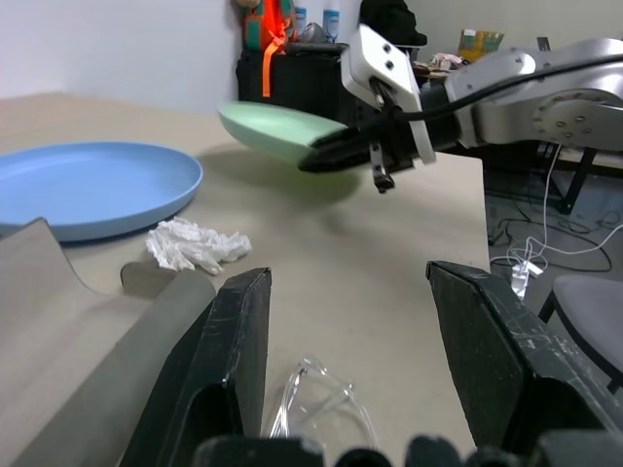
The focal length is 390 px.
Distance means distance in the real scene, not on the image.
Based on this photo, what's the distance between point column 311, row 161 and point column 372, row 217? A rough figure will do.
8 cm
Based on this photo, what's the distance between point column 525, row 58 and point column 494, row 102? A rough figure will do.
4 cm
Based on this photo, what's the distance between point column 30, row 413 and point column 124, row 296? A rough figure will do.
8 cm
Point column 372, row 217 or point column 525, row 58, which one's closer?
point column 525, row 58
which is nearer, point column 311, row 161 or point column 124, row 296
point column 124, row 296
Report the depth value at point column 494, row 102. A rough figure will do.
27 cm
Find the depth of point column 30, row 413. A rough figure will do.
17 cm
